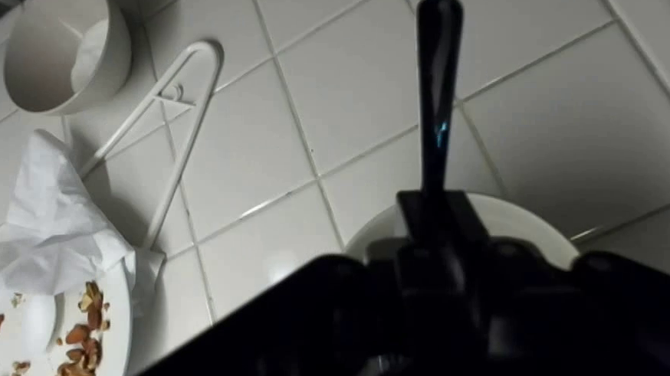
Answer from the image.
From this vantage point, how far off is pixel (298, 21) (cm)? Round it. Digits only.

44

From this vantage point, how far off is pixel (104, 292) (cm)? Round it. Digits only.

43

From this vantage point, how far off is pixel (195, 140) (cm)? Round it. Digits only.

46

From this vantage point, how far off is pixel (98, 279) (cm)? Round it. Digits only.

43

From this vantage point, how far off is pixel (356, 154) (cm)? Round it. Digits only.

39

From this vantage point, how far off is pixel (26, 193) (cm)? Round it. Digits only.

47

